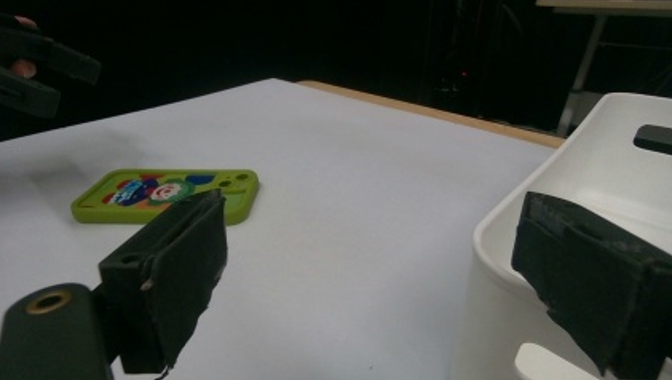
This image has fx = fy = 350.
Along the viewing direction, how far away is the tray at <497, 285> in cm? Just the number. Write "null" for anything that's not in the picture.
11.3
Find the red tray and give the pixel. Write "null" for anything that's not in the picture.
null
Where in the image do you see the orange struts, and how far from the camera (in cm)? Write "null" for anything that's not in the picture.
null
